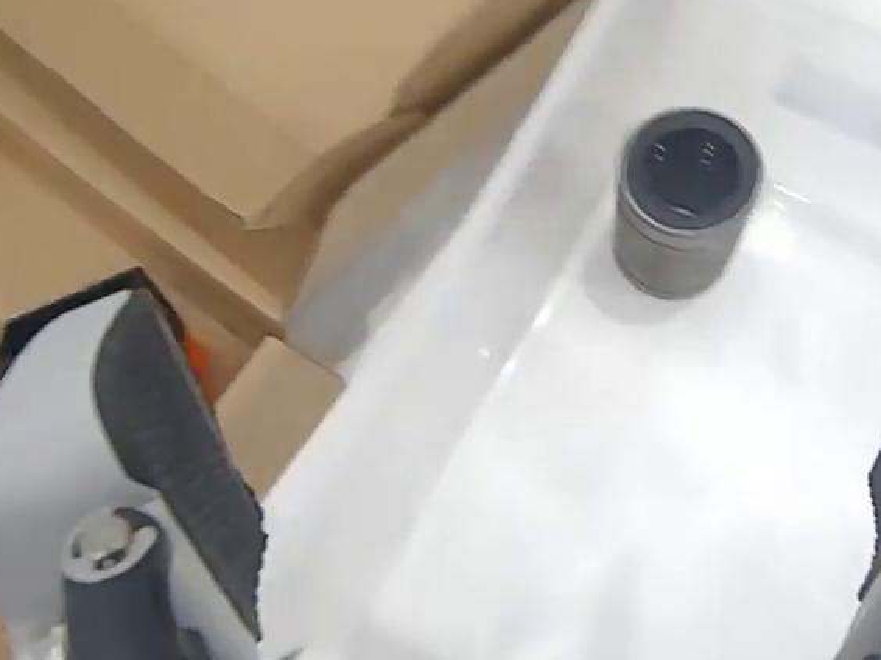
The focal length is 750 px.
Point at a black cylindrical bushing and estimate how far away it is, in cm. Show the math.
Position in the image: (685, 203)
Edges: (616, 177), (745, 228)
Apparent size = √((745 - 616)² + (228 - 177)²) = 139 px
Real size ≈ 4.8 cm
Distance = focal length × real size / apparent size = 750 × 4.8 / 139 = 25.9 cm
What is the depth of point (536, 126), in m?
0.276
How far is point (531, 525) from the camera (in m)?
0.297
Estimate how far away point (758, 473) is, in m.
0.297
